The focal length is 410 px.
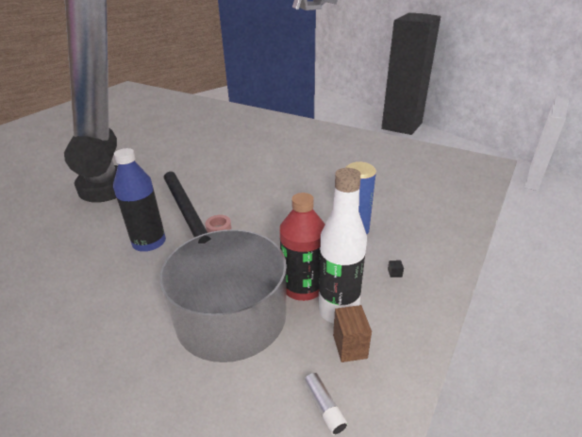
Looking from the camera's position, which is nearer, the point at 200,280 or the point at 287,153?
the point at 200,280

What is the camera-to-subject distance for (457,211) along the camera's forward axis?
2.670ft

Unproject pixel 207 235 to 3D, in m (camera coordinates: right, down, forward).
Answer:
(-0.127, 0.026, 0.615)

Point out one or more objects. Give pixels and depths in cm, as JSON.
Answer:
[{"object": "bottle", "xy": [302, 247], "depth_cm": 56.7}, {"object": "pot", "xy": [224, 288], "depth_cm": 64.8}, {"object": "block", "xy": [352, 333], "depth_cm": 50.7}]

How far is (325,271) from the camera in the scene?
54.4 centimetres

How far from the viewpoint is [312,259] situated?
1.910 ft

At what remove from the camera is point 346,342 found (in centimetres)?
51.5

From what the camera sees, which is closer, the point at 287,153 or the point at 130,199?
the point at 130,199

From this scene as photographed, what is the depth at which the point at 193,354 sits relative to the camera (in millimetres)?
550

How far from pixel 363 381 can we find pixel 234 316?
0.603ft

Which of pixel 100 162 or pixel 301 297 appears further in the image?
pixel 100 162

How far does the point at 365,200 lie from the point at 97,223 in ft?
1.719

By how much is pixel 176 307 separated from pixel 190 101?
1025 mm

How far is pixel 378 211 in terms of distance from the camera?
0.819 metres

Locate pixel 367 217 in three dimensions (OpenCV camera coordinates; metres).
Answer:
(0.136, -0.002, 0.725)

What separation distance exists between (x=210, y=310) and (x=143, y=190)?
9.06 inches

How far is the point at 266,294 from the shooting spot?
2.087 feet

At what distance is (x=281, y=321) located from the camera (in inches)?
22.45
